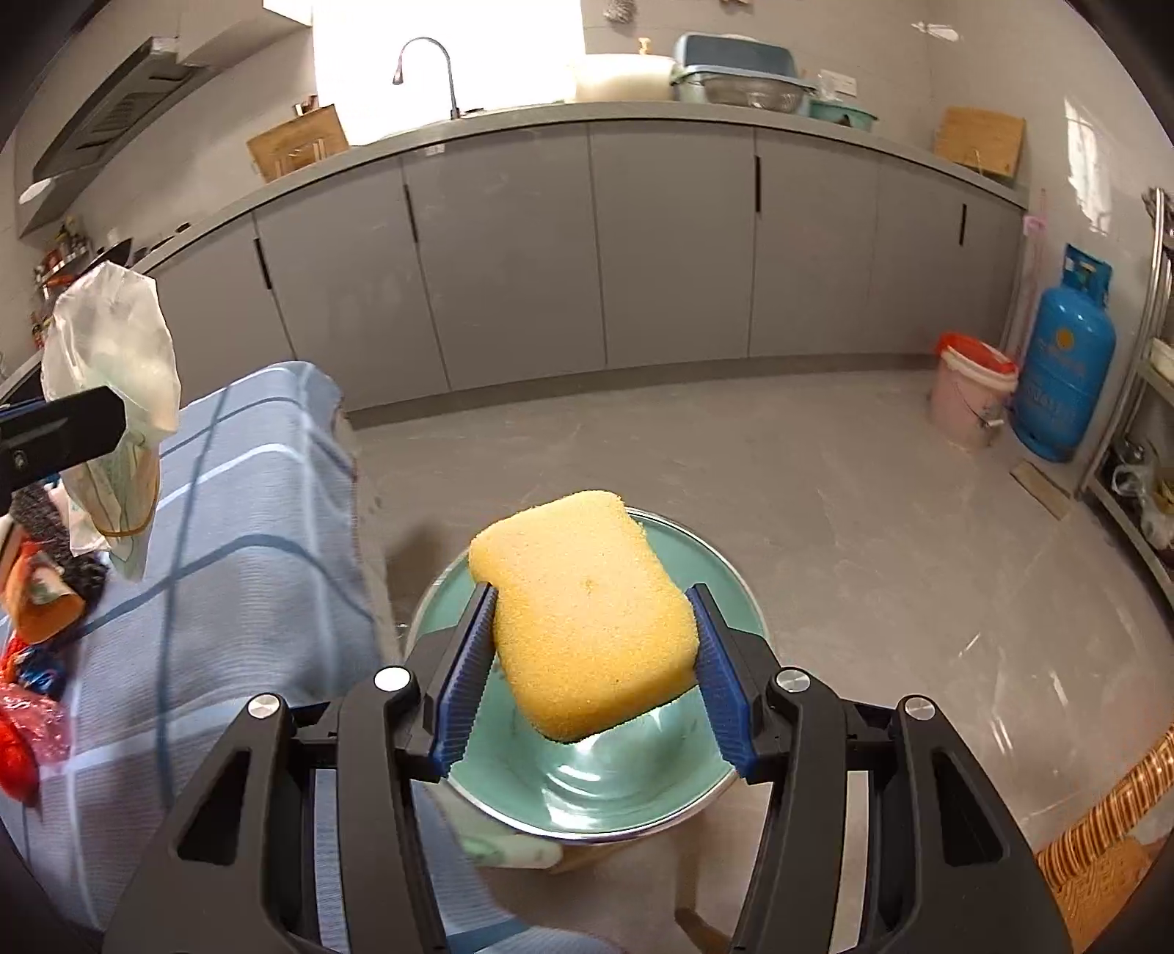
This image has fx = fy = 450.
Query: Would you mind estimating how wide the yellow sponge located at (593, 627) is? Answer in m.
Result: Probably around 0.048 m.
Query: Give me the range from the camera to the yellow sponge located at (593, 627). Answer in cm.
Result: 10.8 cm.
